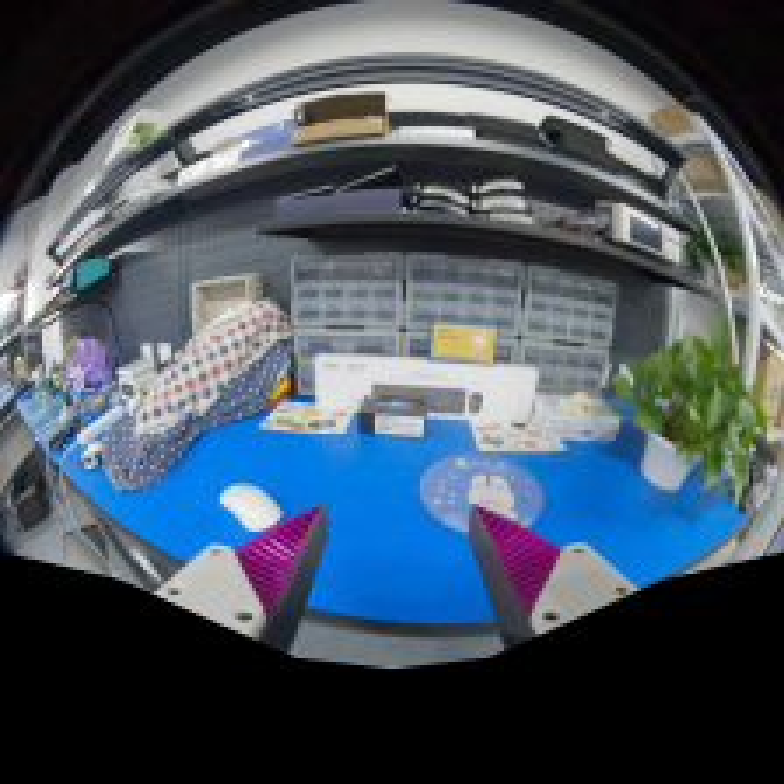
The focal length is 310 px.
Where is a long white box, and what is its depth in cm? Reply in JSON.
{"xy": [505, 393], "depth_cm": 68.7}
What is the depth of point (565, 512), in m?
0.413
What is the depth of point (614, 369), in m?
0.827
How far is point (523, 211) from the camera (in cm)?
55.6
